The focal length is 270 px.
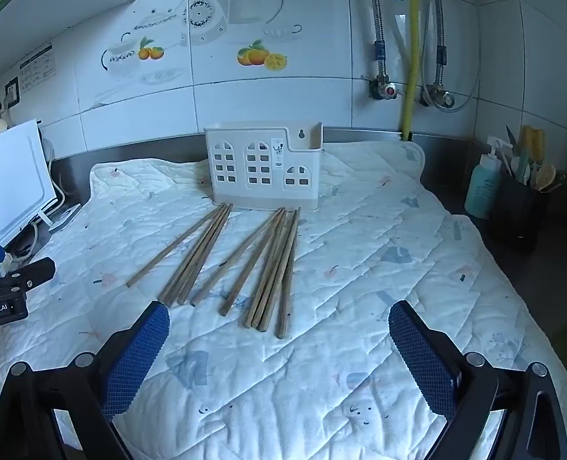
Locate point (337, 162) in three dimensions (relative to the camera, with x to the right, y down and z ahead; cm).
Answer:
(11.1, -13.7, 53.7)

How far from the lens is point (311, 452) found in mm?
144

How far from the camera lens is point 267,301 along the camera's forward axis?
0.28 m

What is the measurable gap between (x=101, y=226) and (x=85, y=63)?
1.375 feet

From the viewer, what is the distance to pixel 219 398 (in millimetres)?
184

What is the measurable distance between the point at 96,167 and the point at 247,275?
0.52m

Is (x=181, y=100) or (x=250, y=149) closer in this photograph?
(x=250, y=149)

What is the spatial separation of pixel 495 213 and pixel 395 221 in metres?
0.22

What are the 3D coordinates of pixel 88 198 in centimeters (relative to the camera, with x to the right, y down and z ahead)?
(-52.3, -8.5, 58.6)

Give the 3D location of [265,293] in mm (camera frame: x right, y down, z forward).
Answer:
(-19, 69, 287)

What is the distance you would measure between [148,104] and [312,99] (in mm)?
362

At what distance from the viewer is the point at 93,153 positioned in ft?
1.77

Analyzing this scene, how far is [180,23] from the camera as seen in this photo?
0.41 meters

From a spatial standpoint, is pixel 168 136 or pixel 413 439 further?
pixel 168 136

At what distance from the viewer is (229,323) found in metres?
0.26

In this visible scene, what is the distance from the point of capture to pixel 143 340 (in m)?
0.08

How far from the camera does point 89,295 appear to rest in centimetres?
27.7

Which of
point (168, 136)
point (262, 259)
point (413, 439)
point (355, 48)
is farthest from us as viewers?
point (168, 136)

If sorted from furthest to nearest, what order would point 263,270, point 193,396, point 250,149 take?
1. point 250,149
2. point 263,270
3. point 193,396

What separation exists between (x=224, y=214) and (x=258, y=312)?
225mm

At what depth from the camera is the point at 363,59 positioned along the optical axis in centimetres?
45.5

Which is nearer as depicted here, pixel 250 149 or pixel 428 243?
pixel 428 243

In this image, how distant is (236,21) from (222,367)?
578 millimetres
